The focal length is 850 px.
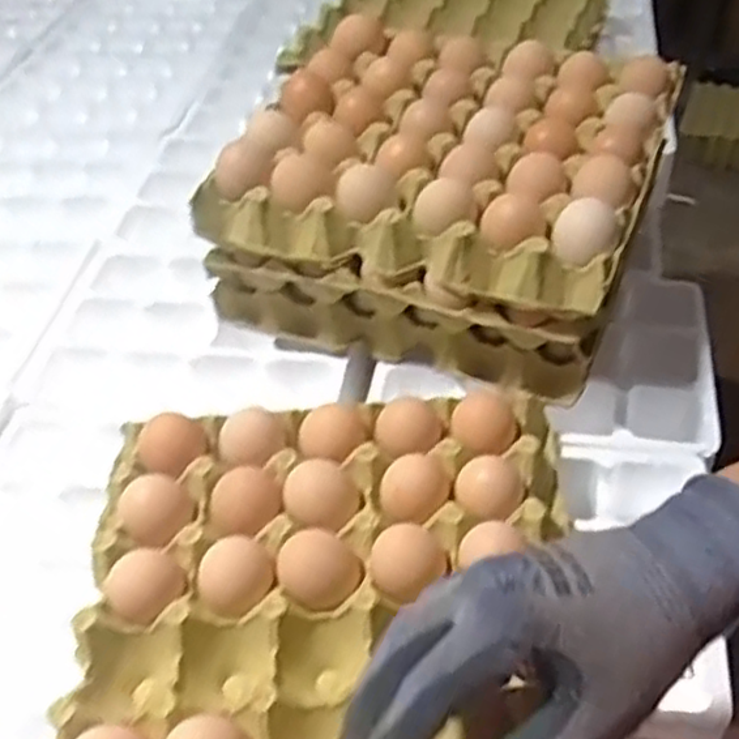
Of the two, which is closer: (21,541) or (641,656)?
(641,656)

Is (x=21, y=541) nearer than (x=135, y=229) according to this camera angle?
Yes

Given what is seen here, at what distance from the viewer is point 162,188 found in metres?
0.845

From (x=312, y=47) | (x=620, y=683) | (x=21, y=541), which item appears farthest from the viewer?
(x=312, y=47)

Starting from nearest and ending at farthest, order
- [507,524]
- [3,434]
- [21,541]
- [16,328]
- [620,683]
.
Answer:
[620,683] < [507,524] < [21,541] < [3,434] < [16,328]

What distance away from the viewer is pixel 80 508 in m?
0.580

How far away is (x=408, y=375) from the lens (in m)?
0.628

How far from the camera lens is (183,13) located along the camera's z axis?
4.016 ft

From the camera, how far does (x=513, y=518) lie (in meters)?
0.477

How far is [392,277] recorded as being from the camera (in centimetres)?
56.9

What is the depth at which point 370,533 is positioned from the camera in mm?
481

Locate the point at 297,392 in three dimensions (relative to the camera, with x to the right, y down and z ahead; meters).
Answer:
(-0.054, 0.018, 0.646)

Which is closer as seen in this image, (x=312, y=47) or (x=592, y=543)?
(x=592, y=543)

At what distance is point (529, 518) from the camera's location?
47.3 cm

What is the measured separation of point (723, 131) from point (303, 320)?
2397mm

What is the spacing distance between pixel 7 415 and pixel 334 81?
0.366 meters

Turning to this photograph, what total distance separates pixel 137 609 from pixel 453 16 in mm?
748

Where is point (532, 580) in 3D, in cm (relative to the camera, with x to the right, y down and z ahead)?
(6.0, 7.8, 30.8)

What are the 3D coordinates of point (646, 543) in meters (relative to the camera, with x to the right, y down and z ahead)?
(0.107, 0.067, 0.318)

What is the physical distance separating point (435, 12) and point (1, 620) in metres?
0.753

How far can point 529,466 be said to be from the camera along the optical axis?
0.505 m

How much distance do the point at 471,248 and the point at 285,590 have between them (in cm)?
24.1

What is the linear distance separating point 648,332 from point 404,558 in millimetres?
293
